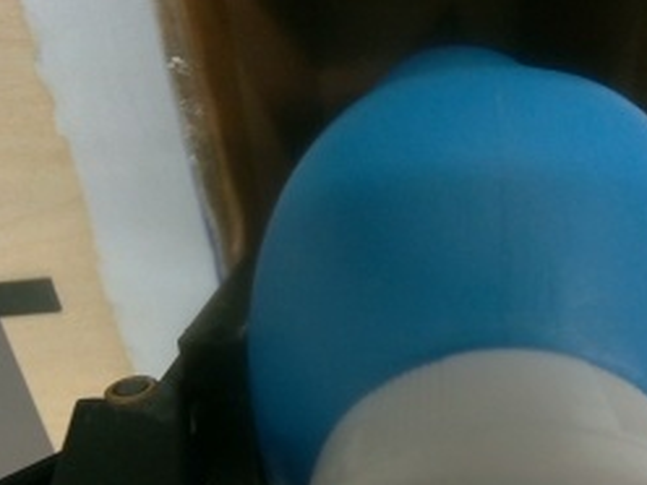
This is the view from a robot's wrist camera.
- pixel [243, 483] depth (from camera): 8.6 centimetres.
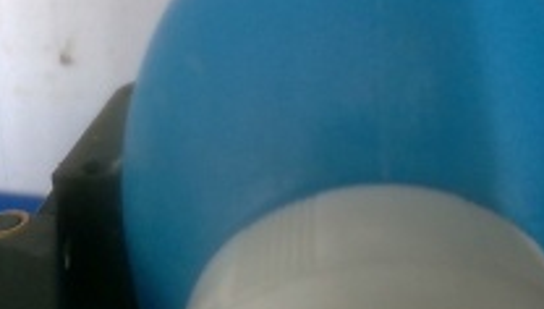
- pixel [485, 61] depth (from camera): 6.9 centimetres.
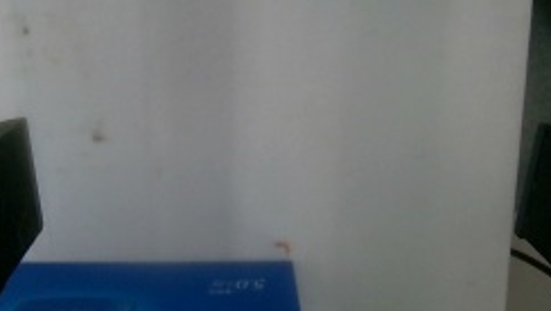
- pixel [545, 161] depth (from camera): 9.2 centimetres.
